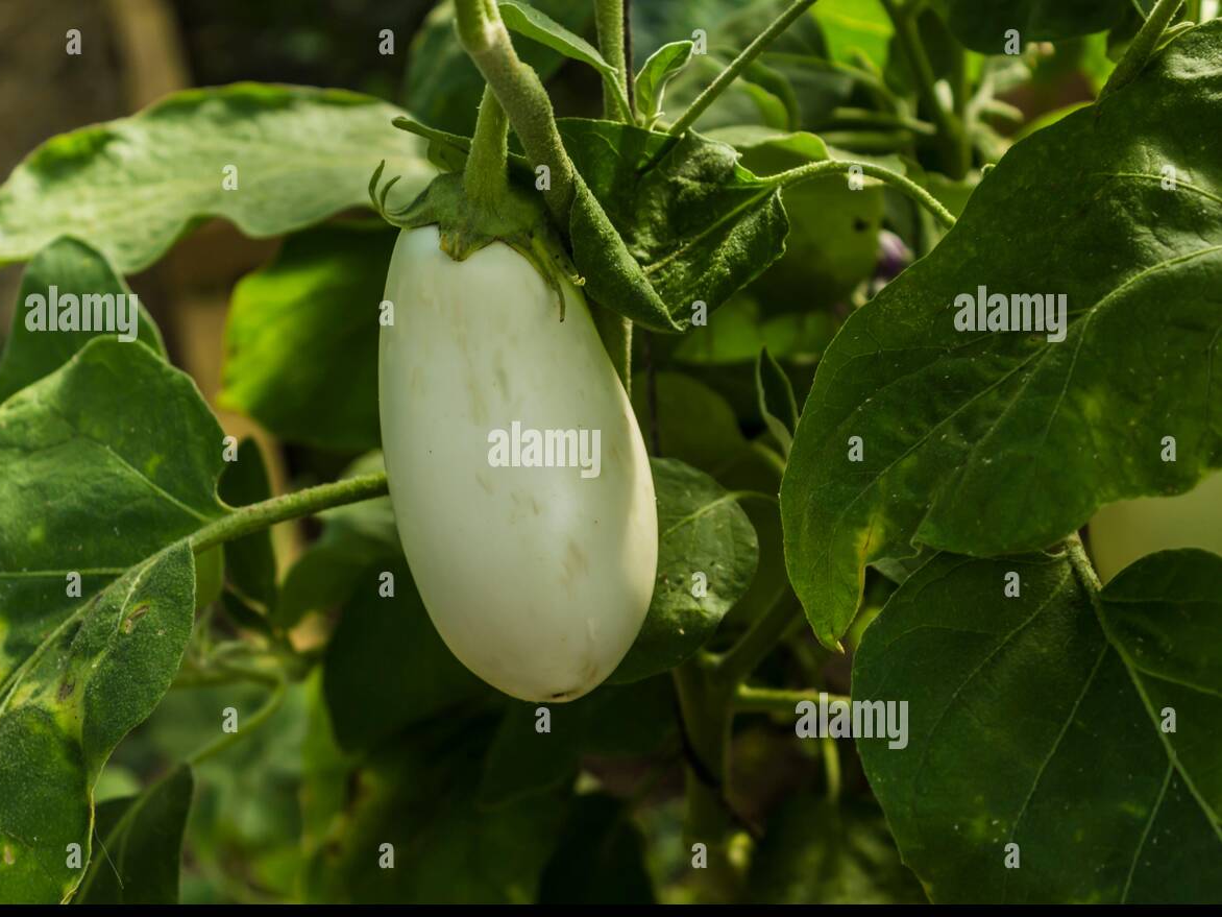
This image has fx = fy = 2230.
Comparing how far the green calyx and the plant stem at (x=868, y=171) are from the camera, the nearer is the green calyx.
The distance from the camera to the white eggplant at (x=513, y=519) is 455 mm.
The camera's distance to the point at (x=487, y=209) comes out to 465 mm.
From the viewpoint of this photo, the point at (x=129, y=636) is 506 mm away.
The camera is separated from the point at (x=421, y=408) by 462 mm.
A string stretched from the plant stem at (x=868, y=171) to the white eggplant at (x=513, y=519) would measure 143 mm.
The estimated distance from the point at (x=487, y=209) to the green calyx at (x=484, y=222) is 3 mm.
The point at (x=248, y=559) lies at roughly 664 mm from the camera.
